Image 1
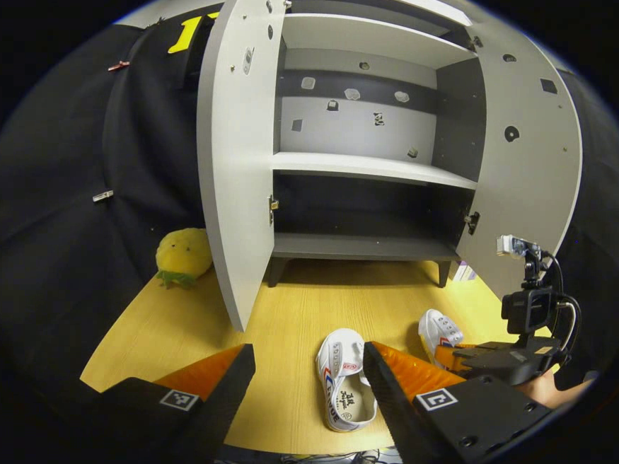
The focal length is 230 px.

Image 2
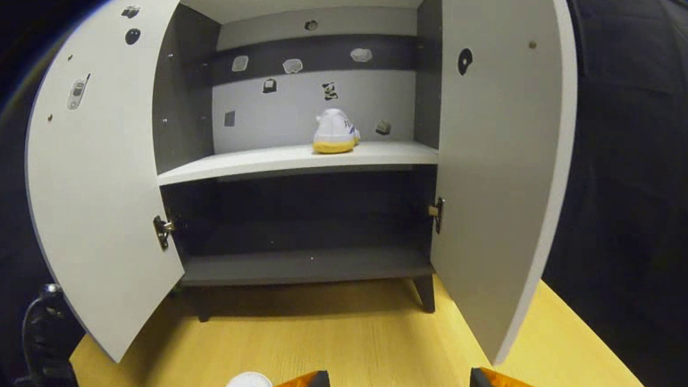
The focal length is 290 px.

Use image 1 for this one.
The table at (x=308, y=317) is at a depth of 43.7 centimeters.
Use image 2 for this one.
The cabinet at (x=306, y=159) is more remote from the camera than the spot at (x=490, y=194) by 14.2 centimeters.
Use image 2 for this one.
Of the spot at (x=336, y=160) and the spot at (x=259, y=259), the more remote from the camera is the spot at (x=259, y=259).
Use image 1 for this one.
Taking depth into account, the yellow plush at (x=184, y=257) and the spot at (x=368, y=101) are 72.1 centimeters apart.
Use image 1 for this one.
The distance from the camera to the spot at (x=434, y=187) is 61.9 centimeters.
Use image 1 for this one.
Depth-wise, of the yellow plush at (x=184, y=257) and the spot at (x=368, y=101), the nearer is the yellow plush at (x=184, y=257).
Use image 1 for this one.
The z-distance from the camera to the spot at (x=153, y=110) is 59.1 centimeters.
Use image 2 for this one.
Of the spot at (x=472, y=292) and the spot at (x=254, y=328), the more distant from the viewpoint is the spot at (x=254, y=328).
